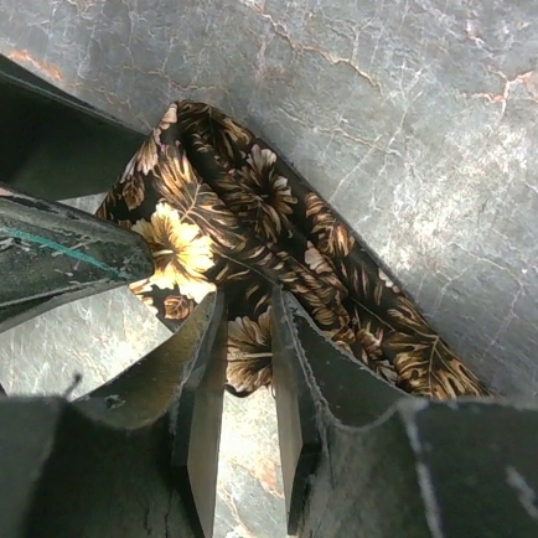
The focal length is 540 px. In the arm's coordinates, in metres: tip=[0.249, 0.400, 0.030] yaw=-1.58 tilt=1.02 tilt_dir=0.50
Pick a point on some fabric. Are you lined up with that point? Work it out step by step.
Fabric: at (243, 233)
Where the gripper would land if lowered straight down: (248, 302)
Offset right in the picture ~ 0.004 m
Offset up in the picture ~ 0.019 m
Picture right, in the arm's axes = (cos(yaw), sin(yaw)) = (cos(-1.58), sin(-1.58)) = (-0.009, -1.000)
Picture up, in the arm's axes = (-sin(yaw), cos(yaw)) = (1.000, -0.009)
Move = offset right * picture right + offset up * picture up = 0.004 * (-0.009, -1.000) + 0.019 * (1.000, -0.009) = (0.019, -0.004) m
New position = tip + move = (0.249, 0.400) + (0.019, -0.004) = (0.268, 0.396) m
Distance to move = sqrt(0.019**2 + (-0.004)**2) = 0.019 m
Lined up (within 0.02 m)? 0.019 < 0.02, so yes
